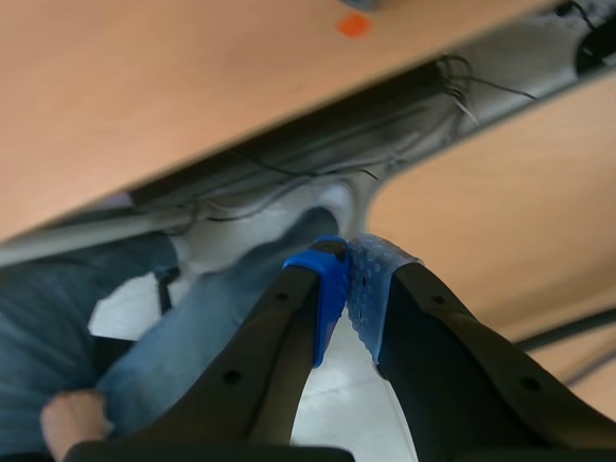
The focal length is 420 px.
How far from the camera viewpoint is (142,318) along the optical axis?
4.202ft

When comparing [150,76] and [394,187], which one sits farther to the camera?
[150,76]

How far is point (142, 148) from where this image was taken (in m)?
0.436

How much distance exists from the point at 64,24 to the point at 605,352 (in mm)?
607

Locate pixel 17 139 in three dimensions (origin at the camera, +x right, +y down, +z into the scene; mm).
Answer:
(-323, -102, 462)

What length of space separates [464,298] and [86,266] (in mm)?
808

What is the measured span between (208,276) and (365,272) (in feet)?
2.150

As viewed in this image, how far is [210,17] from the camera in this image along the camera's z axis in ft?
1.315

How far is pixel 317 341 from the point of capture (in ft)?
0.354

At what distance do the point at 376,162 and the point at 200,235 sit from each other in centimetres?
55.7

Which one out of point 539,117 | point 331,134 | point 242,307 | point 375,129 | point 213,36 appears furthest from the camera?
point 242,307

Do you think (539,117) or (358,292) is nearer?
(358,292)

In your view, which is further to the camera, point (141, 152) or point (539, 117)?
point (141, 152)

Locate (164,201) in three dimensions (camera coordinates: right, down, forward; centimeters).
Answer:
(-22.1, -4.5, 64.5)

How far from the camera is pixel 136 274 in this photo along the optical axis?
104.6cm

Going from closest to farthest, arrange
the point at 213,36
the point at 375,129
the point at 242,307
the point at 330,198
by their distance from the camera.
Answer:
the point at 213,36 < the point at 375,129 < the point at 242,307 < the point at 330,198

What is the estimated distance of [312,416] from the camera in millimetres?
1237

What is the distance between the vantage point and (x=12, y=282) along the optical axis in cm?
80.5

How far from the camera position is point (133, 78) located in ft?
1.401

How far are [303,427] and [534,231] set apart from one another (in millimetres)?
1097

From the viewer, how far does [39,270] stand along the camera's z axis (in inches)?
32.86

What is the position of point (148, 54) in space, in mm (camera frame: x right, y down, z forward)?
(-160, -177, 420)

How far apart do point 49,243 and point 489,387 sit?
0.697 metres
